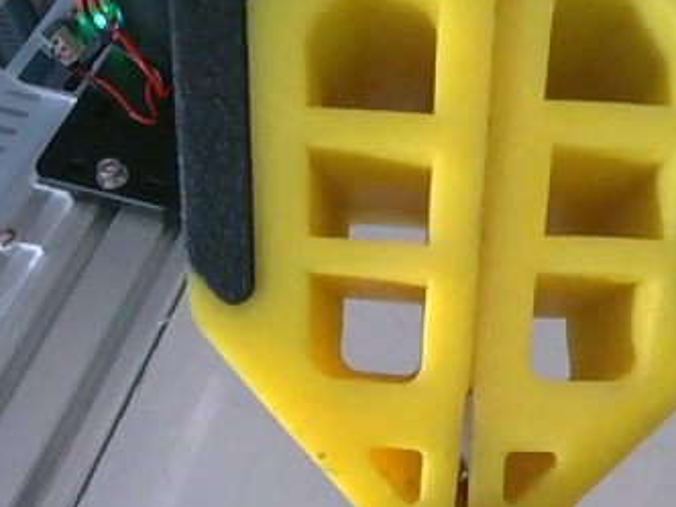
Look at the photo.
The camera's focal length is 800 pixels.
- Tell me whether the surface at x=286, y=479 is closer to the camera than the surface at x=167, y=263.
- yep
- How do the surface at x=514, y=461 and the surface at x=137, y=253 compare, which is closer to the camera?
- the surface at x=514, y=461
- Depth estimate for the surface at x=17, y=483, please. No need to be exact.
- 0.30 m
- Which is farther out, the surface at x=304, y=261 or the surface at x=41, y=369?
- the surface at x=41, y=369
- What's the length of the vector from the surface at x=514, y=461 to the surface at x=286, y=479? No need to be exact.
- 0.23 m
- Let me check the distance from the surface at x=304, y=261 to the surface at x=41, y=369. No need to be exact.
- 0.28 m
